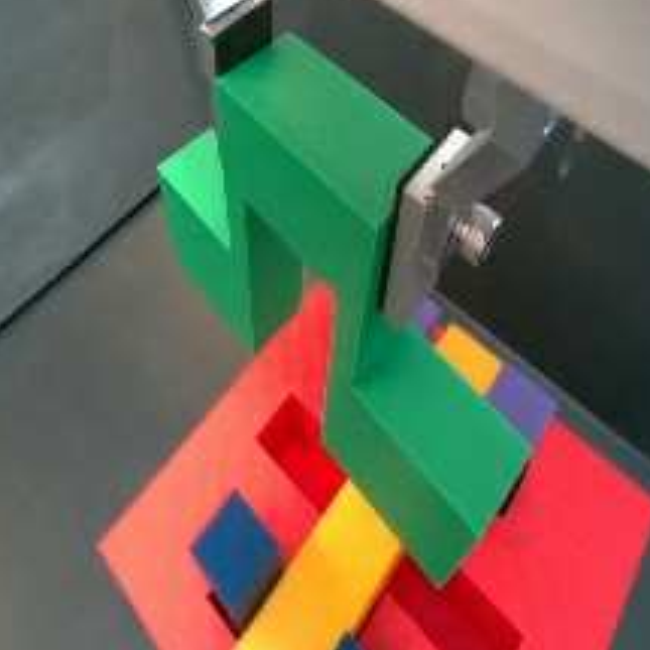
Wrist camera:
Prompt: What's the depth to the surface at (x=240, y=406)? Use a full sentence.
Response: Looking through the camera, the surface at (x=240, y=406) is about 12.2 in away.

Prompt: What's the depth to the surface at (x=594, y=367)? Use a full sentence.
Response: Looking through the camera, the surface at (x=594, y=367) is about 13.8 in away.

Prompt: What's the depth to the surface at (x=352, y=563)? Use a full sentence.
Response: Looking through the camera, the surface at (x=352, y=563) is about 9.4 in away.

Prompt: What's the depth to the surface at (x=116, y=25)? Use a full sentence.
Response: Looking through the camera, the surface at (x=116, y=25) is about 17.9 in away.

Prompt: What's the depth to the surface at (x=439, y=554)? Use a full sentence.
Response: Looking through the camera, the surface at (x=439, y=554) is about 6.3 in away.

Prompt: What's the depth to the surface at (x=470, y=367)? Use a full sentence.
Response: Looking through the camera, the surface at (x=470, y=367) is about 11.4 in away.

